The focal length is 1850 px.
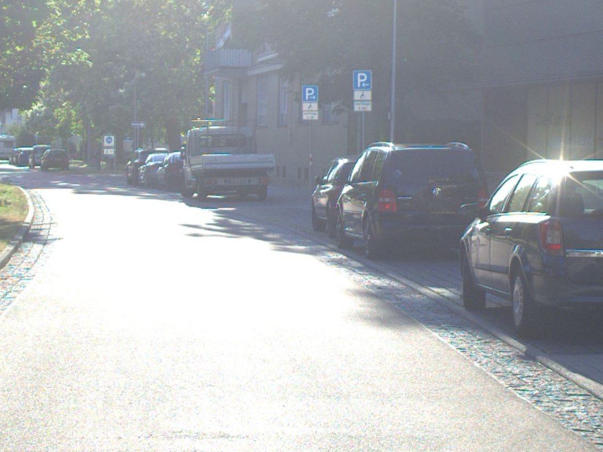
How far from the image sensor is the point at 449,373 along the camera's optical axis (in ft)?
43.9

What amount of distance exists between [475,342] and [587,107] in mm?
33618

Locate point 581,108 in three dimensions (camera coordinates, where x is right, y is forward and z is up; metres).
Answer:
(7.38, 48.94, 3.10)

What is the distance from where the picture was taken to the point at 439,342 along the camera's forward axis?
612 inches

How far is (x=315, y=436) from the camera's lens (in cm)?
1028

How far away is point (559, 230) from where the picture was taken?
15.2 metres

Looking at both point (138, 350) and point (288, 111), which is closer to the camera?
point (138, 350)

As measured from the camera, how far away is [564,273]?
14963 mm

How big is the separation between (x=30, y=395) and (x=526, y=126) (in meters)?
41.4

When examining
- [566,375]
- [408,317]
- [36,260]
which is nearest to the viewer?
[566,375]

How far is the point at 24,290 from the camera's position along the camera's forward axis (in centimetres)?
1973

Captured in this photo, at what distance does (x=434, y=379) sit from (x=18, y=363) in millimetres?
2986

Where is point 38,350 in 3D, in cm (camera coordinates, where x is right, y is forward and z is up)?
(-200, 1403, -94)

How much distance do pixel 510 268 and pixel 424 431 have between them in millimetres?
6364

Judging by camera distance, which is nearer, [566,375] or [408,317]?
[566,375]

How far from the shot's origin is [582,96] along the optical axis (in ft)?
160

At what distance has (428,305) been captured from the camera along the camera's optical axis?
63.4 feet

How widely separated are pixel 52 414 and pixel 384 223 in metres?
15.5

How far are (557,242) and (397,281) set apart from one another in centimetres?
749

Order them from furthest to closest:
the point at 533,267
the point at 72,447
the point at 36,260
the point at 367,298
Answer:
the point at 36,260, the point at 367,298, the point at 533,267, the point at 72,447

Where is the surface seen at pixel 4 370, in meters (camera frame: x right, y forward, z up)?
(-2.08, 12.88, -1.00)

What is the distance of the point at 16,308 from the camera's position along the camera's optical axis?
58.1 feet

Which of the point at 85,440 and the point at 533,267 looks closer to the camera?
the point at 85,440
